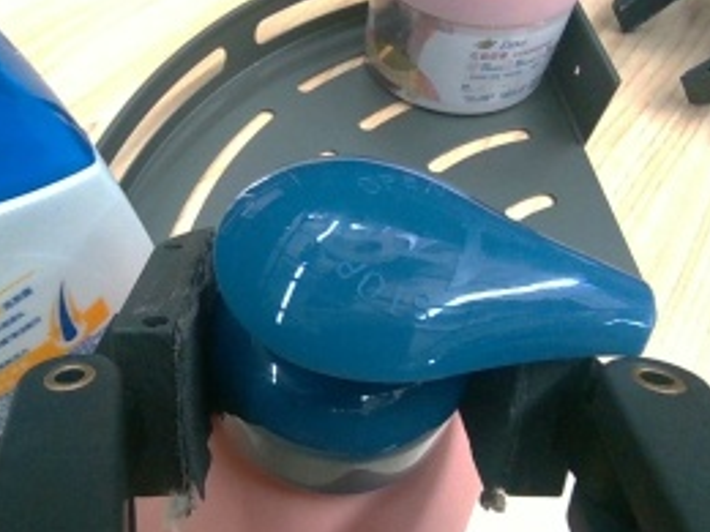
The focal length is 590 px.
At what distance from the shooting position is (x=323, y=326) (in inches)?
2.96

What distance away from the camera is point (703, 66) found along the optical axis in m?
0.297

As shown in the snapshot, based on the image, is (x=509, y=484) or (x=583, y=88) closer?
(x=509, y=484)

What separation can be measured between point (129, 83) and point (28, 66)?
0.756 feet

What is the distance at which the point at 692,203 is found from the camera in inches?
11.19

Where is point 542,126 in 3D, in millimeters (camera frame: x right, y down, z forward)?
(89, -67, 300)

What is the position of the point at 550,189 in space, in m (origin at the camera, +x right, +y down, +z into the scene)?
(0.086, -0.034, 0.279)

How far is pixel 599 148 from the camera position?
29.8 centimetres

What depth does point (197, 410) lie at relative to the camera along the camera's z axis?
0.083 metres

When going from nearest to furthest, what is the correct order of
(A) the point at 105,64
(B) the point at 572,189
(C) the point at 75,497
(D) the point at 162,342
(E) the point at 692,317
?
1. (C) the point at 75,497
2. (D) the point at 162,342
3. (E) the point at 692,317
4. (B) the point at 572,189
5. (A) the point at 105,64

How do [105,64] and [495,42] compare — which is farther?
[105,64]

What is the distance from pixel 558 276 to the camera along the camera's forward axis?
81mm

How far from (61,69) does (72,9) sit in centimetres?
5.5

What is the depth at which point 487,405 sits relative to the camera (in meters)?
0.090

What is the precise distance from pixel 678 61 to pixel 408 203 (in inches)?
12.65

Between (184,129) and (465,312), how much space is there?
232 millimetres

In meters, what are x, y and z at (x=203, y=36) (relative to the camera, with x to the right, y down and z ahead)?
(-0.069, -0.103, 0.259)

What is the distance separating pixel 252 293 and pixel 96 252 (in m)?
0.044

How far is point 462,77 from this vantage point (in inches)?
10.93

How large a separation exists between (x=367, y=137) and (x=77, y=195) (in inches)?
8.03

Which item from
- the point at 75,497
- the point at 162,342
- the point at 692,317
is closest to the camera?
the point at 75,497

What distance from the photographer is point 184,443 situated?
0.076 m

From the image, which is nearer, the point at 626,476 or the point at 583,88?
the point at 626,476
